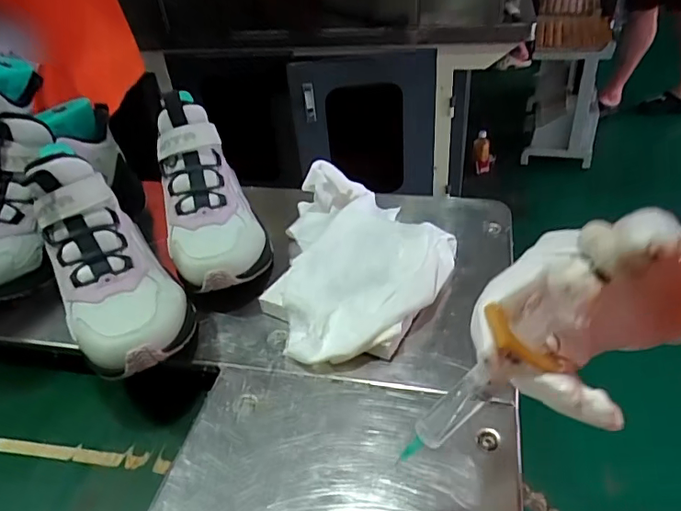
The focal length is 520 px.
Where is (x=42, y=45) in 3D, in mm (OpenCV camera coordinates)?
(-472, -333, 842)

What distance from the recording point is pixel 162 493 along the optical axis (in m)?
0.345

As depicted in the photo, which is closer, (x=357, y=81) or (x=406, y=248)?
(x=406, y=248)

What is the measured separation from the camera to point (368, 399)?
0.395 m

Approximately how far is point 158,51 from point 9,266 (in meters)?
1.286

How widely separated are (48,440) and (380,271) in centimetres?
31.4

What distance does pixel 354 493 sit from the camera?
33.6 centimetres

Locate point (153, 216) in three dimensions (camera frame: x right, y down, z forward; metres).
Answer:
(-0.241, -0.050, 0.680)

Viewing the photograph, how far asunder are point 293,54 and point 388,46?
11.79 inches

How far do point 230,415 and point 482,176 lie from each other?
78.21 inches

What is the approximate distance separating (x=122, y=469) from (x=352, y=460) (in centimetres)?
18.5

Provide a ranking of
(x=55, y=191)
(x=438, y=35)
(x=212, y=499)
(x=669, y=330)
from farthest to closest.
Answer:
(x=438, y=35)
(x=55, y=191)
(x=212, y=499)
(x=669, y=330)

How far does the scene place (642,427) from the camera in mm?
567

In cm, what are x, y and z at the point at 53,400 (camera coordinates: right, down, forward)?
(-25.3, 12.8, 46.2)

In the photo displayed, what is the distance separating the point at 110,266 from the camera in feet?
1.419

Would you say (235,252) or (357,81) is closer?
(235,252)

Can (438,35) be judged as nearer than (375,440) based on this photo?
No

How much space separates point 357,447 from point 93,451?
21.7cm

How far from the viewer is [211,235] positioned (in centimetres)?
48.7

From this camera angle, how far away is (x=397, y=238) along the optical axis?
512 mm

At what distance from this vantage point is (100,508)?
0.381 m

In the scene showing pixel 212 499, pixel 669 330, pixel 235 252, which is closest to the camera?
pixel 669 330

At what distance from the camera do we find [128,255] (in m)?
0.446
